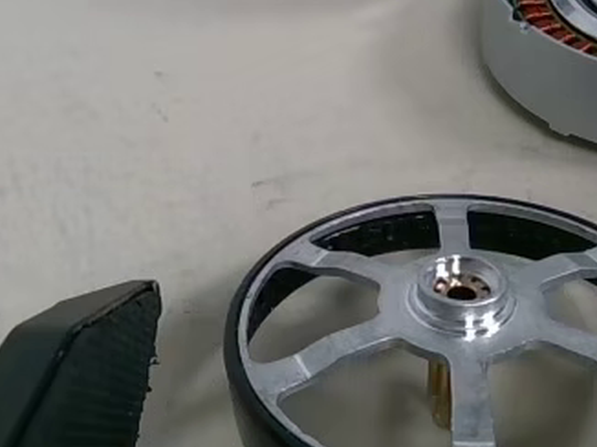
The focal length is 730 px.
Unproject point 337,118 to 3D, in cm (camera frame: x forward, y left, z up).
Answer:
(20.4, -1.1, 3.0)

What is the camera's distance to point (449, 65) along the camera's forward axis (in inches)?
8.40

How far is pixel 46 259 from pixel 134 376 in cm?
10.0

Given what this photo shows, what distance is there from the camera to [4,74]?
0.234 meters

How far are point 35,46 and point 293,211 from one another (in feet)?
0.381

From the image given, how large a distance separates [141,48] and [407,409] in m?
0.148

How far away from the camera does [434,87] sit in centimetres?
20.8

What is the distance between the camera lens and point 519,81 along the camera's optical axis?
19.1 centimetres

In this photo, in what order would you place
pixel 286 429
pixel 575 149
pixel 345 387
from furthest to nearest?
pixel 575 149
pixel 345 387
pixel 286 429

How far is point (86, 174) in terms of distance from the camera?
7.91 inches

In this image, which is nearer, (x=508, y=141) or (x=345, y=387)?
(x=345, y=387)

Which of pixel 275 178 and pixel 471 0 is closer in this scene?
pixel 275 178

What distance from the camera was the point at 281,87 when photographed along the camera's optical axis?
0.708ft

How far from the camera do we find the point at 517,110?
0.198 metres

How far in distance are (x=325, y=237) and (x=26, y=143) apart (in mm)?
105

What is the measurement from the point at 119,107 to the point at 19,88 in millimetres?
36

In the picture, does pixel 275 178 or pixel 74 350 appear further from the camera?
pixel 275 178

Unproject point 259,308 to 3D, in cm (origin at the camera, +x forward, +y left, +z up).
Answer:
(14.3, 0.8, -1.7)

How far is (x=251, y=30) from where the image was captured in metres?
0.235

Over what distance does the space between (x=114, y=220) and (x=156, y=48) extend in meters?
0.071

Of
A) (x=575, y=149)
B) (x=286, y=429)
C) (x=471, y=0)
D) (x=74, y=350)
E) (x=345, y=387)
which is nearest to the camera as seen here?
(x=74, y=350)

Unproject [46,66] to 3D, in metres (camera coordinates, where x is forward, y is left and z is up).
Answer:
(0.235, 0.079, 0.050)

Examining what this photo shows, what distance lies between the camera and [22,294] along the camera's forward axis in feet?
0.581
